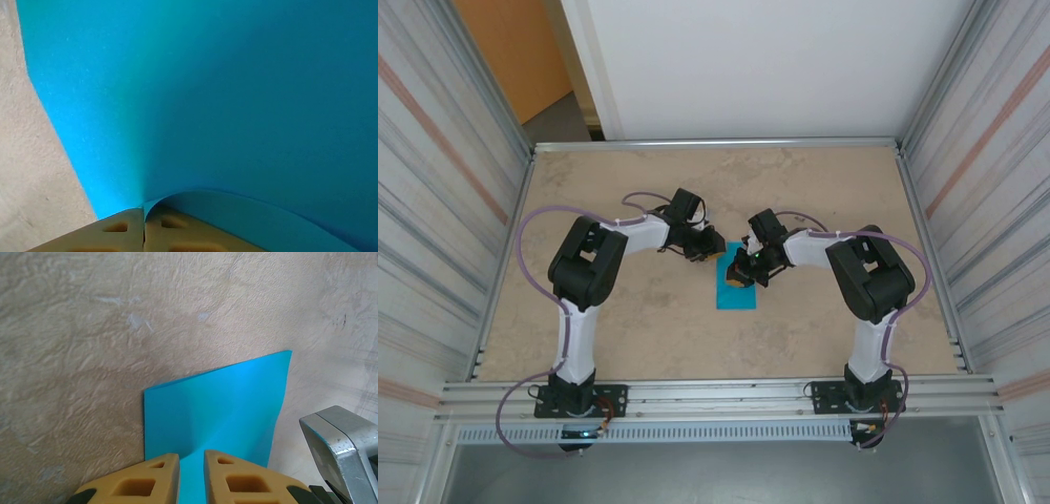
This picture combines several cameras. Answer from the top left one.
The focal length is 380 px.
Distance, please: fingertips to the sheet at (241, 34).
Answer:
2.4 inches
